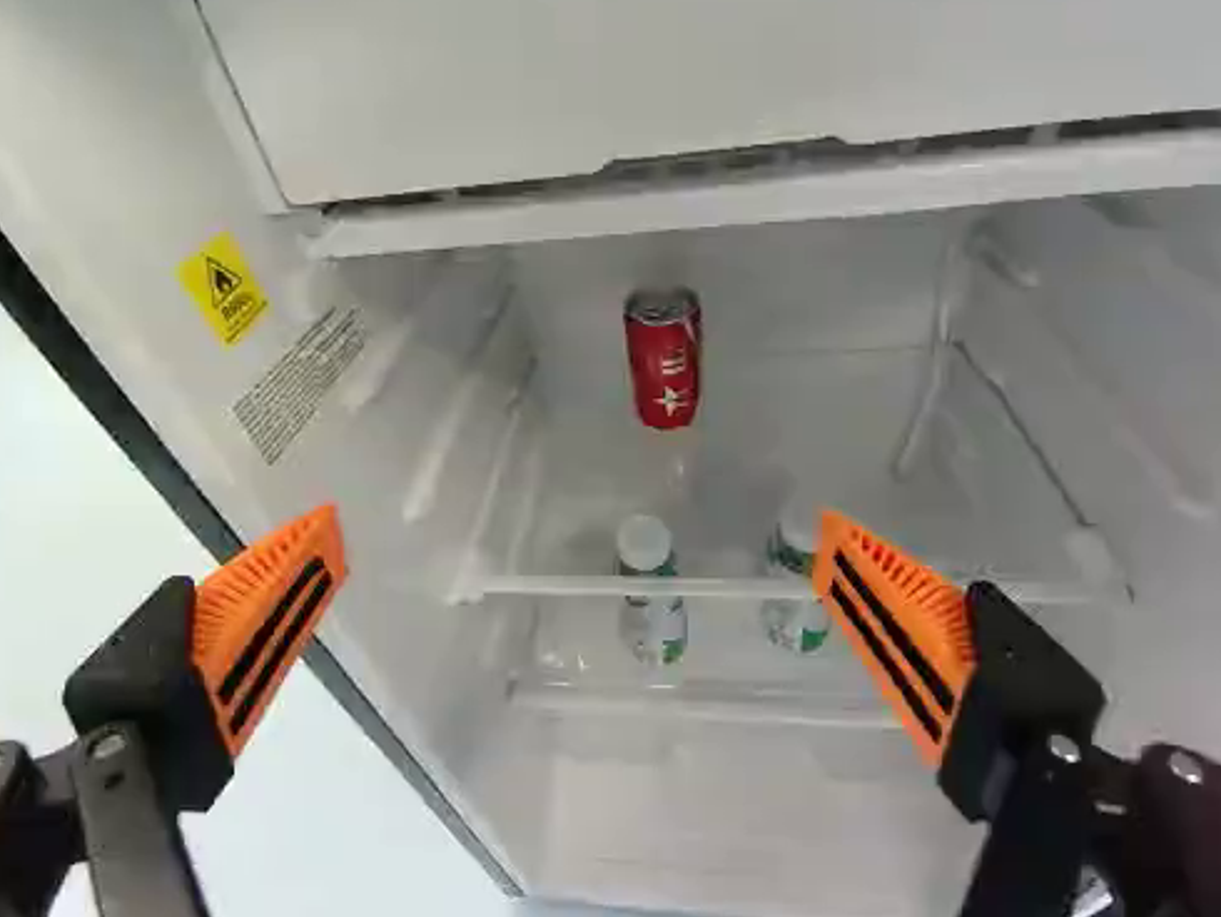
estimated width of the red can (mm): 52
longest extent of the yellow warning label (mm): 32
depth reading for the yellow warning label (mm): 218
the dark print block physical width (mm): 28
the yellow warning label est. width (mm): 23
the red can longest dimension (mm): 107
